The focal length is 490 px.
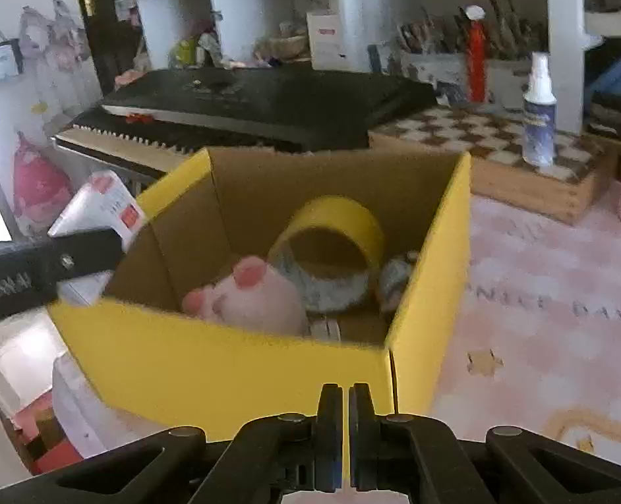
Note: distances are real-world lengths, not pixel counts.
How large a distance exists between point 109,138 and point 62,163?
1.639 m

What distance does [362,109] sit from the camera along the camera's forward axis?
0.698 metres

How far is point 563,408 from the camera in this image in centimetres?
28.5

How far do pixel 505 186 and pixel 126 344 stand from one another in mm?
418

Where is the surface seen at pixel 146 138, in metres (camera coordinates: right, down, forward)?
(-0.323, -0.226, 0.917)

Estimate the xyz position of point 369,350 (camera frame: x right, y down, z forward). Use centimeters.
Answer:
(2.4, 4.0, 19.8)

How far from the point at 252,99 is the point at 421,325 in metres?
0.691

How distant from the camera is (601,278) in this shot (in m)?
0.387

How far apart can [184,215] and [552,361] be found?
32.9cm

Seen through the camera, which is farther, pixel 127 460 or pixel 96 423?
pixel 96 423

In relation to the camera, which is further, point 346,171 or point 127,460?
point 346,171

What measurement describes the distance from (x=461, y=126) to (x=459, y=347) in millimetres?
364

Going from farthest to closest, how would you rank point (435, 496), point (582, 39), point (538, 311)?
1. point (582, 39)
2. point (538, 311)
3. point (435, 496)

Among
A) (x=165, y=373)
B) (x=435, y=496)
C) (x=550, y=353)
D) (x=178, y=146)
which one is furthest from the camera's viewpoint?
(x=178, y=146)

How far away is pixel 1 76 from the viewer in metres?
1.975

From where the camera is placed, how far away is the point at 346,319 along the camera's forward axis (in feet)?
1.282

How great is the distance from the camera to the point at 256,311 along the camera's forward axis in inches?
12.39

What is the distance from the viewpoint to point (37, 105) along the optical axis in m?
2.181

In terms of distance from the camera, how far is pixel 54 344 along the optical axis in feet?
5.715

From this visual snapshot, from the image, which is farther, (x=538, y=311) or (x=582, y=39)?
(x=582, y=39)

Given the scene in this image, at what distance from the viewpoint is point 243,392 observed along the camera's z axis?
0.831 ft

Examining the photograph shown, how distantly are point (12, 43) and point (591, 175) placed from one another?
2513 mm

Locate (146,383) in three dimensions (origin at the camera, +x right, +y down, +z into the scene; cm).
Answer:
(-10.7, 8.4, 29.9)
